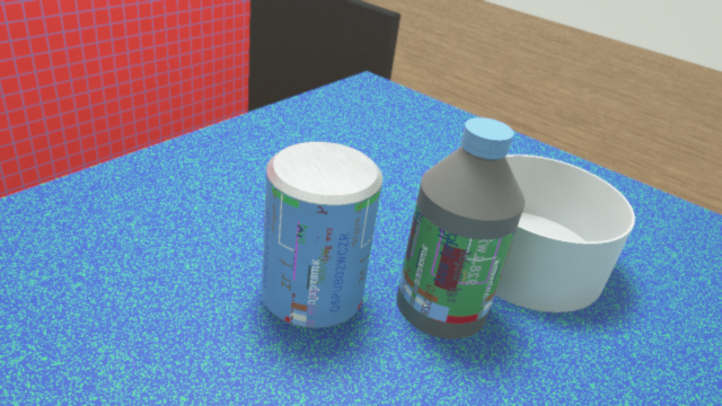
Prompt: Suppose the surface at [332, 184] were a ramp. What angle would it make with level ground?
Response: approx. 0 degrees

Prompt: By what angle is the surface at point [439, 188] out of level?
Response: approx. 54 degrees

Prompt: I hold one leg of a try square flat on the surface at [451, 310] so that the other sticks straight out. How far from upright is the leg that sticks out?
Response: approx. 90 degrees

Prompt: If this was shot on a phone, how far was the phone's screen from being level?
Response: approx. 57 degrees

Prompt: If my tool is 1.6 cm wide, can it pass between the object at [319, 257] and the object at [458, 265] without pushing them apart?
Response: yes

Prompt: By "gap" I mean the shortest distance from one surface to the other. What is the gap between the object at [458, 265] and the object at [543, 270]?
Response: approx. 0.8 cm

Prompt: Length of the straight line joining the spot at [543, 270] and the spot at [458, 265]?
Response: approx. 8.8 cm

